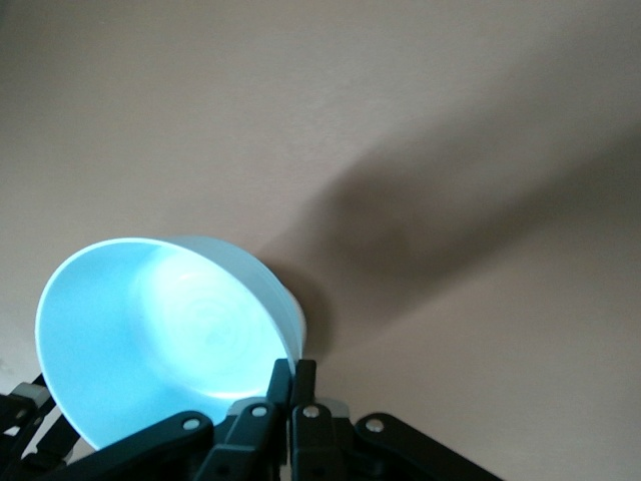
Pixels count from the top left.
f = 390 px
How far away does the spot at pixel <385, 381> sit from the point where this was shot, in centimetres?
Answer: That's 34.7 cm.
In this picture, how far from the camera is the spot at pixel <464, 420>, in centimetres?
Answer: Looks like 33.5 cm.
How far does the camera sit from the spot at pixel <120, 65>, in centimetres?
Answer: Maybe 33.3 cm.
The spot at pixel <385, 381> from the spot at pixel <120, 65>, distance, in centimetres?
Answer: About 36.2 cm apart.
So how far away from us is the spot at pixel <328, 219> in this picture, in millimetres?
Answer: Close to 317 mm.
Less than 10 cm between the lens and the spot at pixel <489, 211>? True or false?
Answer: false
